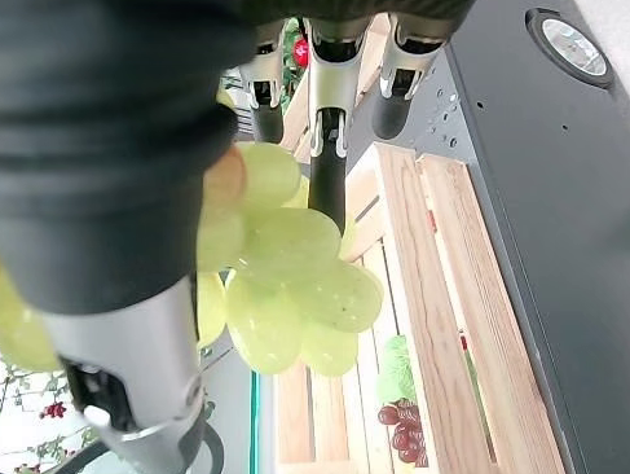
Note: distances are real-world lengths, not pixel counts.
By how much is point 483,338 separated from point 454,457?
0.127m

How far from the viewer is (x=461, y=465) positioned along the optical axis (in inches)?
13.64

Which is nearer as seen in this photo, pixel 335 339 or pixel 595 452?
pixel 335 339

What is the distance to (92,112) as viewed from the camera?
0.046 m

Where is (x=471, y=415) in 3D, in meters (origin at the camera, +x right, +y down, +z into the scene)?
(0.136, 0.157, 0.377)

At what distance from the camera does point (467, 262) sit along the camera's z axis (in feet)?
1.569

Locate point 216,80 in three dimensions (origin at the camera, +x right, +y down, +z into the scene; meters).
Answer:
(-0.015, -0.023, 0.059)

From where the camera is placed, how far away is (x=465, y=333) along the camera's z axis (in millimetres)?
428

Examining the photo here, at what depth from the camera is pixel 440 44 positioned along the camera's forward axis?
14.3 centimetres

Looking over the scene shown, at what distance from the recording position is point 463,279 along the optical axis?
0.463 metres

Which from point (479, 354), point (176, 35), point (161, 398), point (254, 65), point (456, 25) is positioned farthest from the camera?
point (479, 354)

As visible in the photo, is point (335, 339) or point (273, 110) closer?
point (335, 339)

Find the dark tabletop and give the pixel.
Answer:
(550,245)

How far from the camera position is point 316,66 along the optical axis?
15.9cm

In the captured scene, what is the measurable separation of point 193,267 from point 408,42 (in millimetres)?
114

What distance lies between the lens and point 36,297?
5.8cm

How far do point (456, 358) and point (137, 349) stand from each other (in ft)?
1.265

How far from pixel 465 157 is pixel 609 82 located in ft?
1.658
